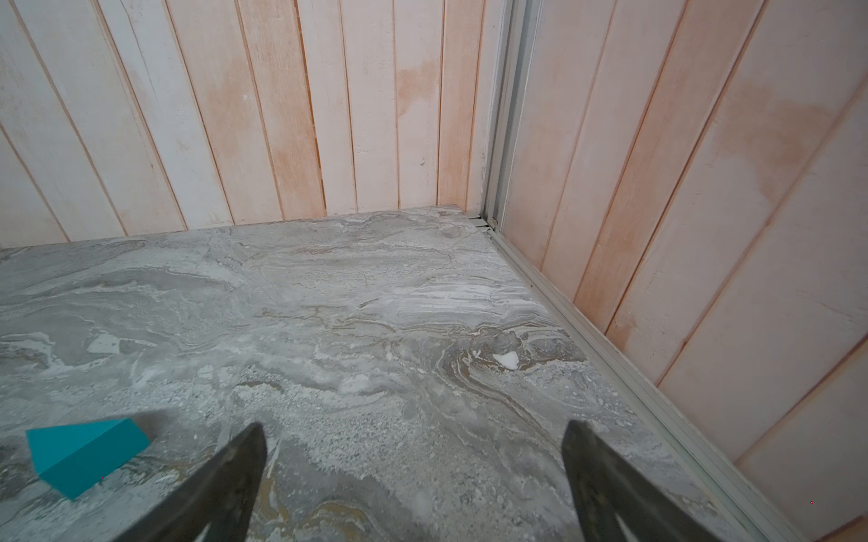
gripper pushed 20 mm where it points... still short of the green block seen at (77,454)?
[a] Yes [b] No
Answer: [a]
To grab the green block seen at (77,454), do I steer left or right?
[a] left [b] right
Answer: [a]
